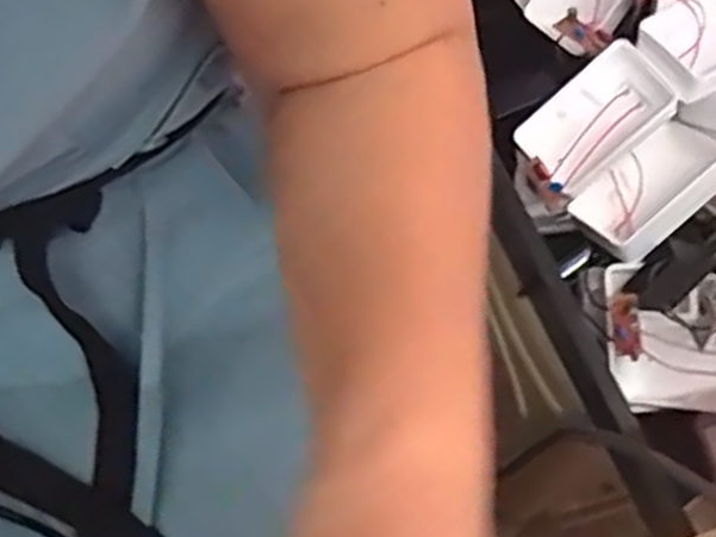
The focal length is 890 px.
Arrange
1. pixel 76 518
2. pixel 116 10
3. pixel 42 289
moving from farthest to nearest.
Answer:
pixel 76 518 > pixel 42 289 > pixel 116 10

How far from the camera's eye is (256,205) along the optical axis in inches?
16.53

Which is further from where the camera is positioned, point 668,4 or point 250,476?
point 668,4

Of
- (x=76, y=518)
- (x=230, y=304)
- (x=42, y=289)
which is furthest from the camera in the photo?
(x=76, y=518)

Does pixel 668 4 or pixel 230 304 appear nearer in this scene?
pixel 230 304

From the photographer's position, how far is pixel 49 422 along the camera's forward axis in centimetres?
47.2

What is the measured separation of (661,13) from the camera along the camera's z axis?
1.823 feet

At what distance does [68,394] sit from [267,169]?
16.0 cm

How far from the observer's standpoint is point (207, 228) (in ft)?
1.363

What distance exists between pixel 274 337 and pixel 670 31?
321 mm

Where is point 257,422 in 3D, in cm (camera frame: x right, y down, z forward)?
(-4.9, 7.5, 43.8)

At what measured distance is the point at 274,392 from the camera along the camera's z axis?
435 mm

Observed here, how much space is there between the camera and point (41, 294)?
1.268 ft

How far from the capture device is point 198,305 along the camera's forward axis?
43.0 cm

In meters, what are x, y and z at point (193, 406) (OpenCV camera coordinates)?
(-0.083, 0.070, 0.452)

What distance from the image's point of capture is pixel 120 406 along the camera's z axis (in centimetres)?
45.6

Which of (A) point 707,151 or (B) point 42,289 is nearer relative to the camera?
(B) point 42,289

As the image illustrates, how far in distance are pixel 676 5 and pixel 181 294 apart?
35.5 centimetres

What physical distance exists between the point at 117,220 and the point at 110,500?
174 mm

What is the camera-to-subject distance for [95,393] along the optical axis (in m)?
0.464

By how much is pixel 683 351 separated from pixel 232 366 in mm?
265

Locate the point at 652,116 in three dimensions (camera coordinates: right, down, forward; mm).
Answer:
(186, -96, 559)
